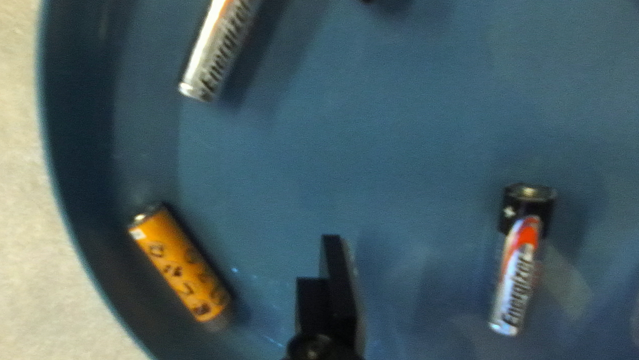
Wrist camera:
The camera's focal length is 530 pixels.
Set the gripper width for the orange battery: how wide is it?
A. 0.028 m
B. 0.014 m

B

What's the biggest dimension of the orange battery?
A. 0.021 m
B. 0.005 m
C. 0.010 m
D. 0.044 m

D

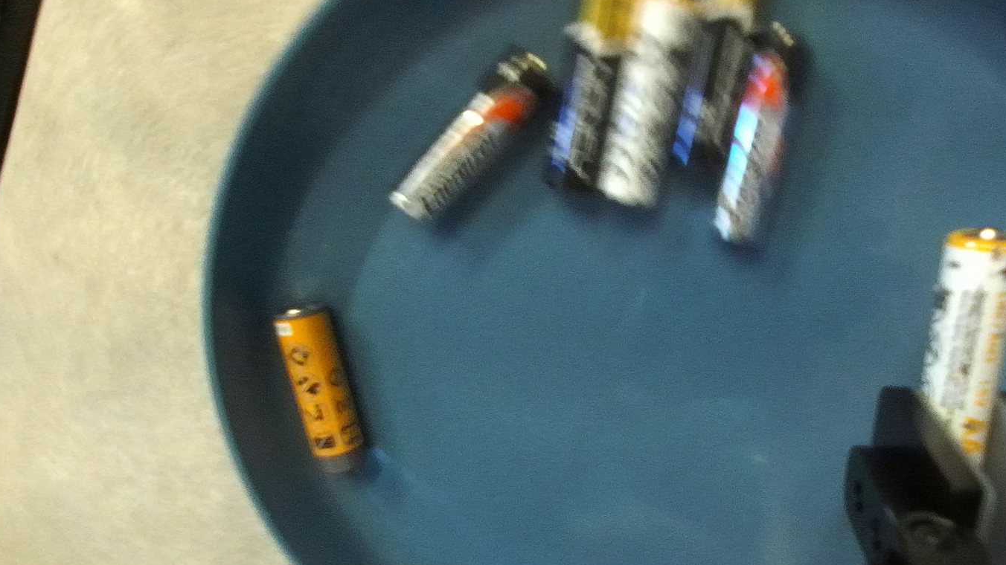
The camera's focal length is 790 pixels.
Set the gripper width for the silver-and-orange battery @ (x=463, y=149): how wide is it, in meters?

0.014 m

